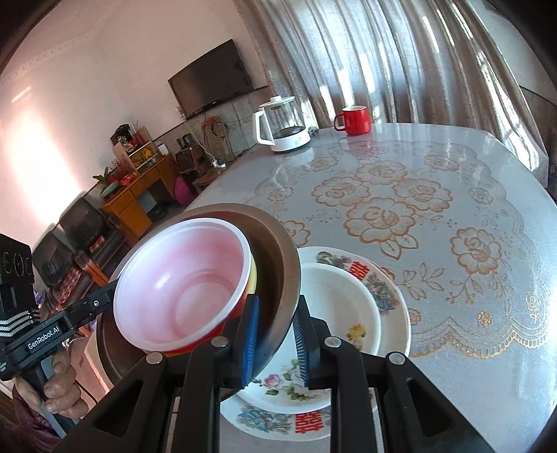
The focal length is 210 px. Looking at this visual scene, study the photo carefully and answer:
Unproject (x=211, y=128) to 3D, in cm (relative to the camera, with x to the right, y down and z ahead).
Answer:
(-69.5, -128.8, 208.9)

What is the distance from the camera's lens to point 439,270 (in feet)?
0.655

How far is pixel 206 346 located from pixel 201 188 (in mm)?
2388

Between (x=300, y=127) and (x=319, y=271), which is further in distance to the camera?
(x=300, y=127)

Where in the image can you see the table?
(470,209)

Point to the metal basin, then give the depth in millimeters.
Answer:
(279,251), 136 millimeters

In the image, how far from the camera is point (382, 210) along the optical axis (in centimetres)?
30.9

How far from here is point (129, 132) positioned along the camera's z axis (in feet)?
7.572

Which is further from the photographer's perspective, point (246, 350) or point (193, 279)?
point (193, 279)

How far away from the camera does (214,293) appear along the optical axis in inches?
6.58

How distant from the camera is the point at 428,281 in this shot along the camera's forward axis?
0.198m

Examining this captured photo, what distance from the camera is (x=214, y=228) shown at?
15.9cm

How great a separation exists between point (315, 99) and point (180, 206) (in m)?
2.232

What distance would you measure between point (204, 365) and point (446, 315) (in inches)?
9.04

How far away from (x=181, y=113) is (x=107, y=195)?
140.7 centimetres

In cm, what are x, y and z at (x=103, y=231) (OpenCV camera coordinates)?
(-214.0, -14.6, 206.5)

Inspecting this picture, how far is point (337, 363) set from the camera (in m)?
0.066

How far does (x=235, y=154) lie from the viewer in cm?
225.1

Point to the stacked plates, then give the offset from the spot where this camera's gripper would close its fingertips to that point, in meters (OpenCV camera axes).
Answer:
(383, 296), offset (0.098, 0.012, 0.043)

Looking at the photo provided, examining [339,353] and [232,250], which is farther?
[232,250]
